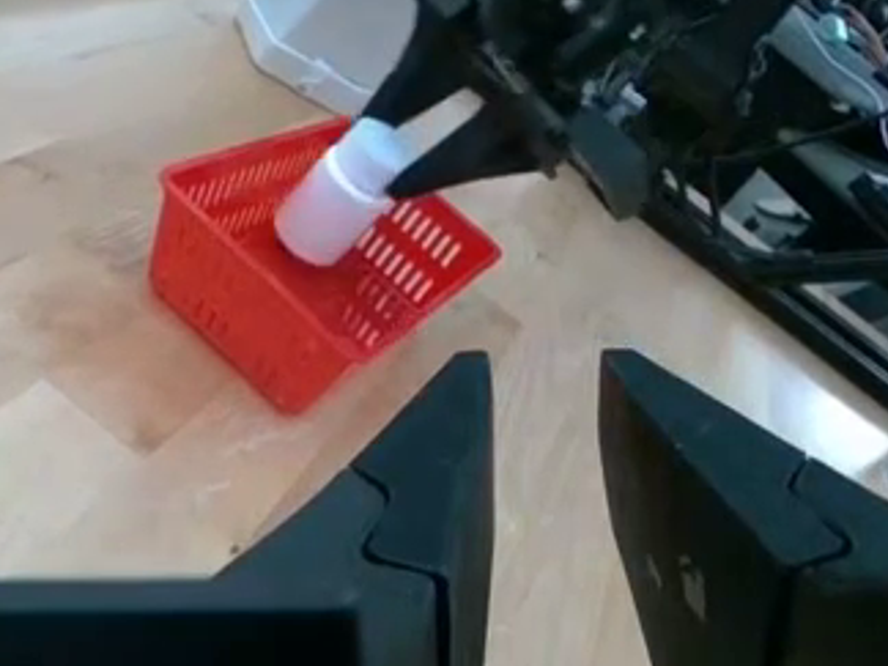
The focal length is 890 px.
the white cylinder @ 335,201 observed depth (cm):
42.2
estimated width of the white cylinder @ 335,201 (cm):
3.9
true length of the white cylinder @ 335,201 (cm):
7.8
